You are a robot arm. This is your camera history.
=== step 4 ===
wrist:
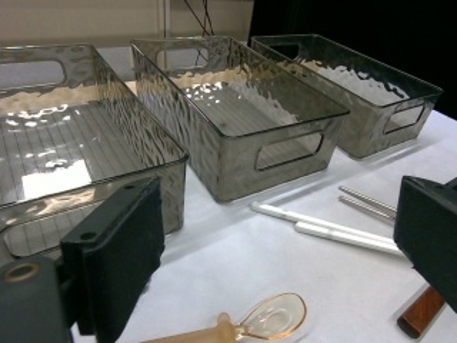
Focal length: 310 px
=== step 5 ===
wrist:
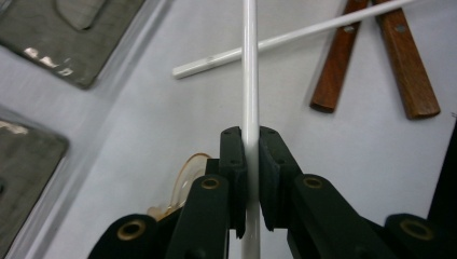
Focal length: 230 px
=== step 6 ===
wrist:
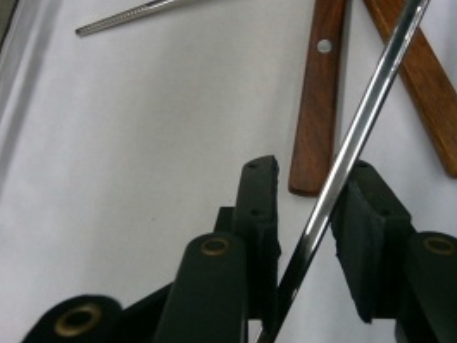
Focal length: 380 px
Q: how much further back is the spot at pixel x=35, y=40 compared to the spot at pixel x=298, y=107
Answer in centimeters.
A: 4.6
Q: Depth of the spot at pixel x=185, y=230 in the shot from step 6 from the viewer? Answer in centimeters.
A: 16.4
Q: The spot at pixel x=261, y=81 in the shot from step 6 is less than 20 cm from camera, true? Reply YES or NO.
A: YES
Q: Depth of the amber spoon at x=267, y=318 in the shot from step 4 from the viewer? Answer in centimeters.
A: 21.5
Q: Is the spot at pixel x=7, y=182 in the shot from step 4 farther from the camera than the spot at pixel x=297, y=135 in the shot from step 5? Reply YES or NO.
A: YES
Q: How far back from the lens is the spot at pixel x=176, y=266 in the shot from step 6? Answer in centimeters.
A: 16.3
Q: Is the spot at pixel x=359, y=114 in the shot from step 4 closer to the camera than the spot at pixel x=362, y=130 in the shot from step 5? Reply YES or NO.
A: NO
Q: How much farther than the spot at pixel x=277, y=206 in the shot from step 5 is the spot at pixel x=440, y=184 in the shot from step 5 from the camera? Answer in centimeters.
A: 6.5
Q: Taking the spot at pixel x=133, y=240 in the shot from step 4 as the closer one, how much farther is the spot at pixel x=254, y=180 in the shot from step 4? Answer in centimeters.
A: 22.0
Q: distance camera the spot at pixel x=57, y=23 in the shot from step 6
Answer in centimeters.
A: 20.2
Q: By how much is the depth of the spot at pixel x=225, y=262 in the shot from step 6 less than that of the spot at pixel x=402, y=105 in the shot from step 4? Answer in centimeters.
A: 28.8
